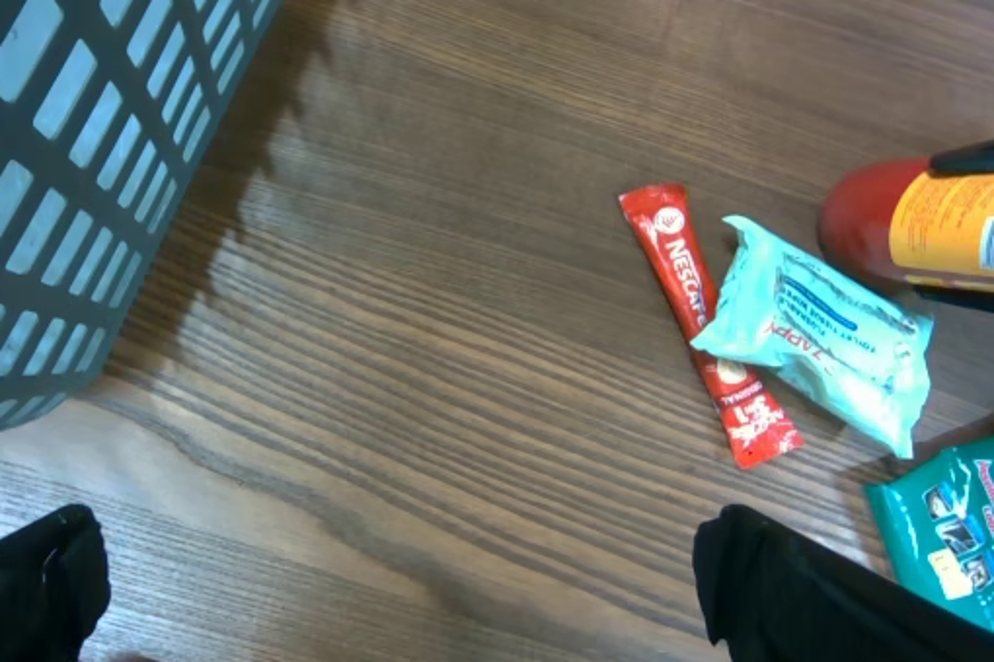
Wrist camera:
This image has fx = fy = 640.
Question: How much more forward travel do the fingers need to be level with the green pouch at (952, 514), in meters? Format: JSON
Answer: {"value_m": 0.167}

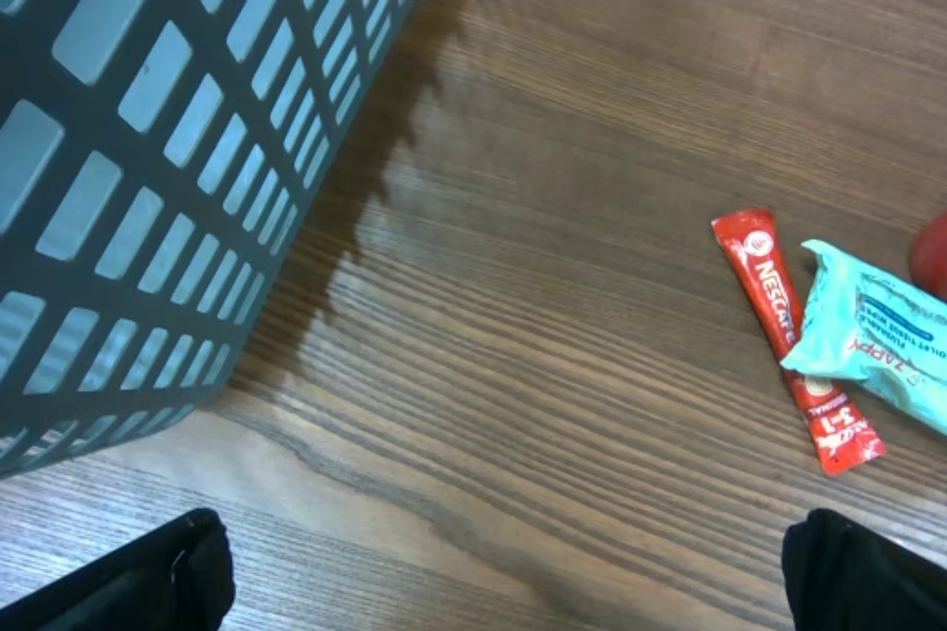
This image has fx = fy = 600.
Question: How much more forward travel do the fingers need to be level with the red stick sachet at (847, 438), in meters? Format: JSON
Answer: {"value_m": 0.189}

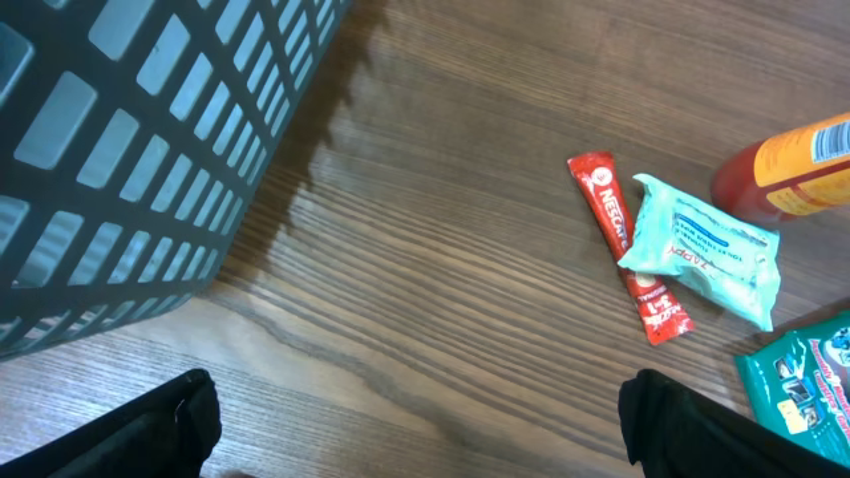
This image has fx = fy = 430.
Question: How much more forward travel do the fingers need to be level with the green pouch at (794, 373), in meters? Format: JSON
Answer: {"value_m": 0.168}

